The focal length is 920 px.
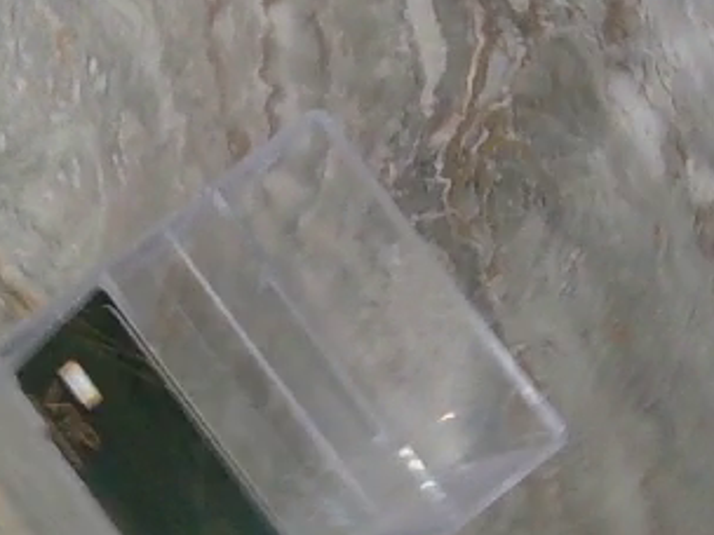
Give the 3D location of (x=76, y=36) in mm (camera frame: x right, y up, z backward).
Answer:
(-87, 72, -275)

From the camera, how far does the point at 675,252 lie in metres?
0.324

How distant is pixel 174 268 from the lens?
272 mm

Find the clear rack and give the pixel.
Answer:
(386, 362)

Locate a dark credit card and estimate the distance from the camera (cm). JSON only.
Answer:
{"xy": [174, 491], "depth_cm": 22.3}

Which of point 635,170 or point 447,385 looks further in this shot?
point 635,170

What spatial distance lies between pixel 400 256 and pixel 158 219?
0.253 feet

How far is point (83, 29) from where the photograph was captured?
0.907 ft

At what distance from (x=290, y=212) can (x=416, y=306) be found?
0.050m

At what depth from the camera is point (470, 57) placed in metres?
0.314

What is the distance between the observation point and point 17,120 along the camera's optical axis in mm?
266

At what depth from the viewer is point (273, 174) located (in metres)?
0.286

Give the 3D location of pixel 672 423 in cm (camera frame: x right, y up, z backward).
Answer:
(10.3, -5.1, -31.2)

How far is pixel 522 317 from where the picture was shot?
0.303m

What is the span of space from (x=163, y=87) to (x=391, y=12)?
82 mm

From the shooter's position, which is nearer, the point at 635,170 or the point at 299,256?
the point at 299,256

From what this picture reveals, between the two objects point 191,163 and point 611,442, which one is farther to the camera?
point 611,442

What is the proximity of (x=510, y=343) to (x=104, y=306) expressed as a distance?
136mm

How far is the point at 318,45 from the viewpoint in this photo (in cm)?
29.9
